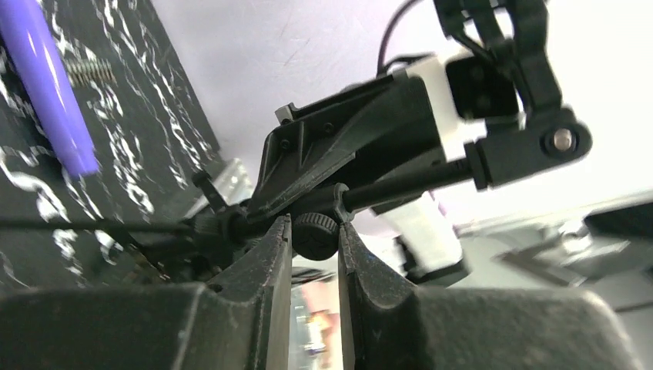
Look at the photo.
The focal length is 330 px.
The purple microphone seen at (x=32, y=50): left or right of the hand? left
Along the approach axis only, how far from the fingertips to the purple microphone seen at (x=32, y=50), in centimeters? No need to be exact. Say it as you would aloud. nineteen centimetres
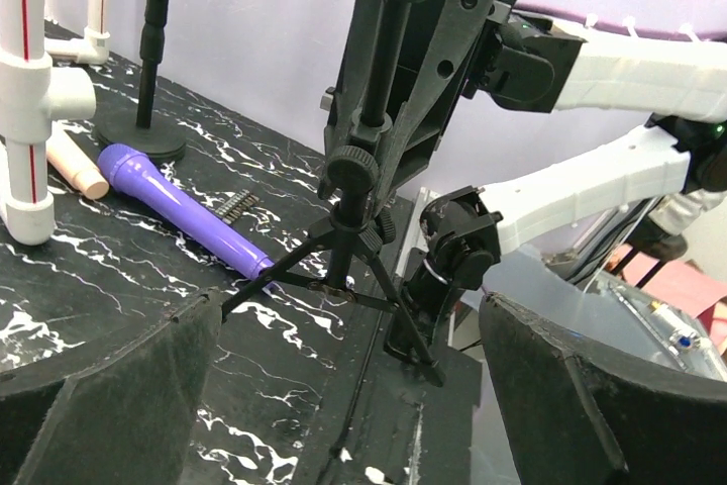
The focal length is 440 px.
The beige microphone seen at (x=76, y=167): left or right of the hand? left
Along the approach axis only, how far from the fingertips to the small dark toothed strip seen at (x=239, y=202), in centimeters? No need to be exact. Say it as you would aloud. thirty-one centimetres
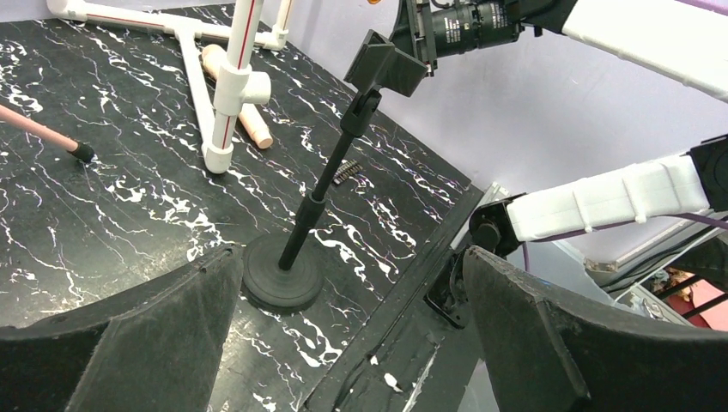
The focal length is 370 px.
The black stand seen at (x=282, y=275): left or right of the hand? left
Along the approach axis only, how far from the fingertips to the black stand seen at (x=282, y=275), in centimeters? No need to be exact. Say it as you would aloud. fourteen centimetres
